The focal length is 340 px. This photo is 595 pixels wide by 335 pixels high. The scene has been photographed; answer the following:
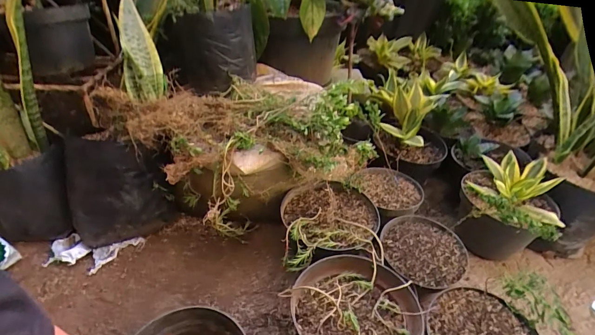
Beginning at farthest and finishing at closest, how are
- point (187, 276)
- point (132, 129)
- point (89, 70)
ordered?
point (89, 70) > point (187, 276) > point (132, 129)

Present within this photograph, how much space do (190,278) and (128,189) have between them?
207 mm

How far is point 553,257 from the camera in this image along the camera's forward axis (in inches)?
28.30

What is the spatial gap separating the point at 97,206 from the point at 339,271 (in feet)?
1.508

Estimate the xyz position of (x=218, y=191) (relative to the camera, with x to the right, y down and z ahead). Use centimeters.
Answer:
(-14.4, 4.4, 61.6)

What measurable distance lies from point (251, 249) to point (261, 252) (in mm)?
21

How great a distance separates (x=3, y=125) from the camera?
627 millimetres

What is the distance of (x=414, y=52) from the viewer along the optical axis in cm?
117.1

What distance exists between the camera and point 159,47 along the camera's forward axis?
735 millimetres

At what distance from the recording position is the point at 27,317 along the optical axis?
0.216 m

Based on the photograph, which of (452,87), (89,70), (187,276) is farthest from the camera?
(452,87)

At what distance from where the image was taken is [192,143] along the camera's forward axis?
0.578 m

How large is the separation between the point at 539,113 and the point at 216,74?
88.2cm

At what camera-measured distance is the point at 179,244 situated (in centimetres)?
70.1

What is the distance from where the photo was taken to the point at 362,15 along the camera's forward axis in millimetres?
729

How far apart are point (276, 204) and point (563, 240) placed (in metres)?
0.583

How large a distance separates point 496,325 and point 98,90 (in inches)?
28.92

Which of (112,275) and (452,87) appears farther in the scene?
(452,87)

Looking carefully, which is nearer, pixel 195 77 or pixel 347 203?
pixel 347 203

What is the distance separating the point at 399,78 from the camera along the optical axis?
1.123m

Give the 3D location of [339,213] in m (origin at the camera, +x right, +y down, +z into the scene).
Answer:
(0.077, 0.085, 0.630)

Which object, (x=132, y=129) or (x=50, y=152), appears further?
(x=50, y=152)

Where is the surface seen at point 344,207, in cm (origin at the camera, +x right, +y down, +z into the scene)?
(8.9, 7.6, 64.5)
